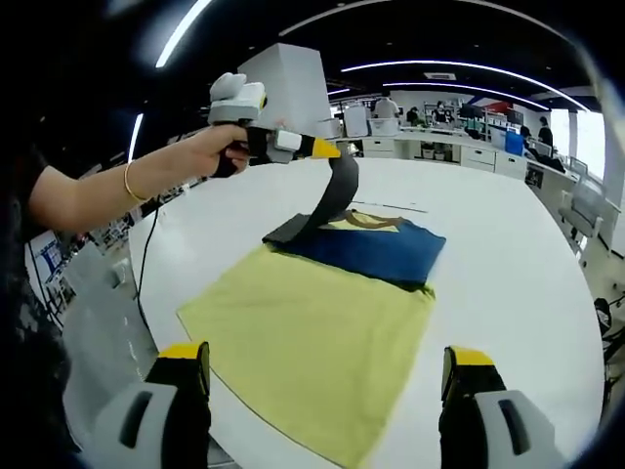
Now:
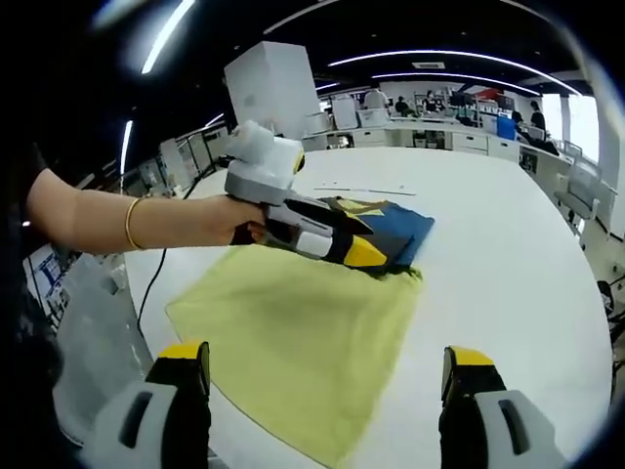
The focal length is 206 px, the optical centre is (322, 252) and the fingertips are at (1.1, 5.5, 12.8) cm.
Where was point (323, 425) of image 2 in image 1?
[341, 429]
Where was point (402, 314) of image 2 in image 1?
[416, 328]
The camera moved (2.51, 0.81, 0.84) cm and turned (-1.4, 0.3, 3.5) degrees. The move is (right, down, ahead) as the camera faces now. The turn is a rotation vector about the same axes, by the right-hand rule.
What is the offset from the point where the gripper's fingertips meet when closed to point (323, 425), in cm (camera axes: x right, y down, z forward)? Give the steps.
Same point in image 1: (341, 429)
Lens distortion: too large to triangulate
Depth by eye: about 13.2 cm
Right of the camera: about 0.1 cm
Down from the camera: about 15.0 cm
From the fingertips = (right, down, depth) - fingertips = (0.1, 15.0, 13.2) - (1.1, 5.5, 12.8) = (-1.0, 9.5, 0.4) cm
Would closing now pinch that exact spot? no
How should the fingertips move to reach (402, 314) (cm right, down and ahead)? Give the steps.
Same point in image 1: (416, 328)
Lens distortion: too large to triangulate
Depth by eye: about 20.9 cm
Right of the camera: about 8.8 cm
Down from the camera: about 6.8 cm
From the fingertips = (right, down, depth) - fingertips = (8.8, 6.8, 20.9) - (1.1, 5.5, 12.8) = (7.7, 1.3, 8.1) cm
Would closing now pinch that exact spot? no
